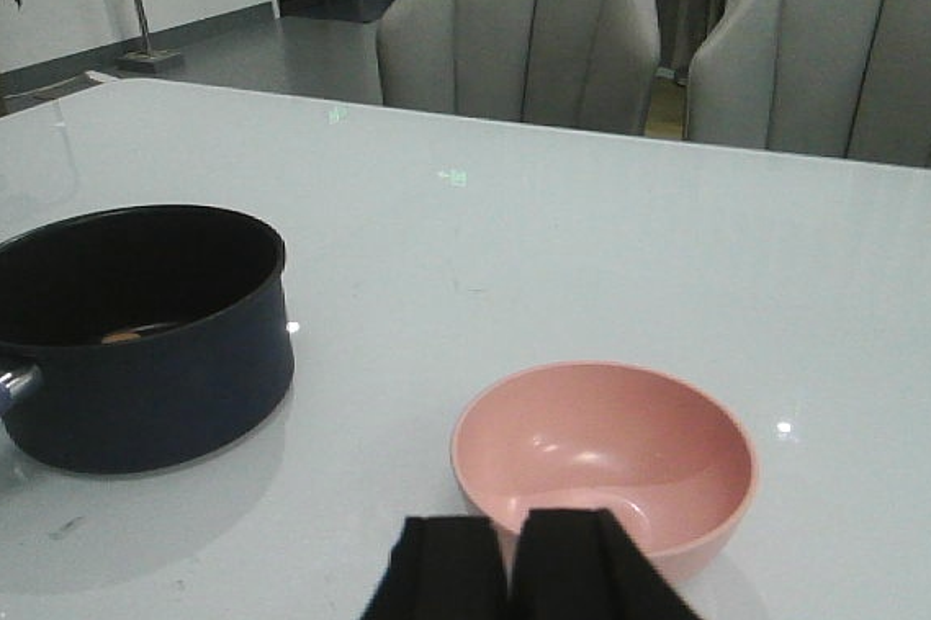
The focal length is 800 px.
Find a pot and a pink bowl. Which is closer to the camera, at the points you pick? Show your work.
Pot: pixel (131, 344), depth ≈ 37.3 cm
Pink bowl: pixel (616, 437), depth ≈ 41.3 cm
Depths: 37.3 < 41.3
Closer to the camera: pot
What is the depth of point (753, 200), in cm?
72.8
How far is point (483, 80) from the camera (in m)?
1.359
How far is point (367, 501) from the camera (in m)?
0.411
